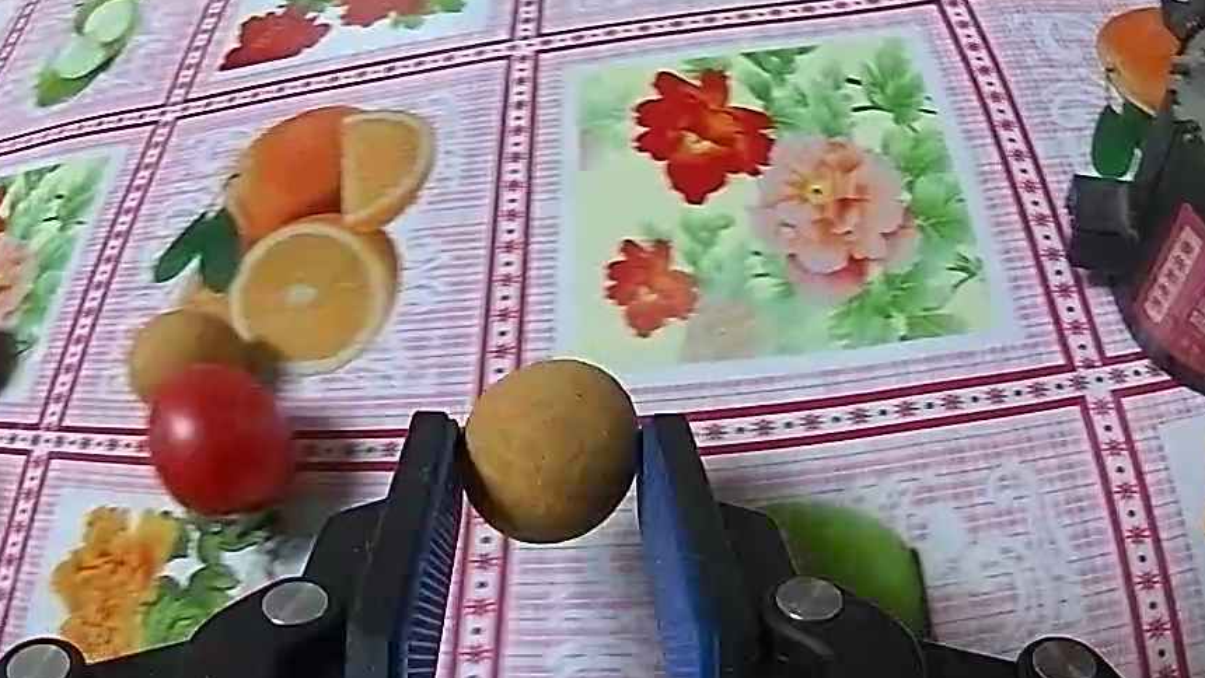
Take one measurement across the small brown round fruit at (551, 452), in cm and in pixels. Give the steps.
Real span ≈ 2.6 cm
Opposite edges: (551, 360), (551, 541)
Apparent span = 541 - 360 = 181 px
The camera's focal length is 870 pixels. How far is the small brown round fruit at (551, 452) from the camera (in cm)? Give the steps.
Depth = focal length × real span / apparent span = 870 × 2.6 / 181 = 12.5 cm
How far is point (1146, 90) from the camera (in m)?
0.18
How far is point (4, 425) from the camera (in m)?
0.20
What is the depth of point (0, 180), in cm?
27.4
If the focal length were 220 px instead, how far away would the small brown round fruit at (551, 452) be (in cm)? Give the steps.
Depth = focal length × real span / apparent span = 220 × 2.6 / 181 = 3.2 cm
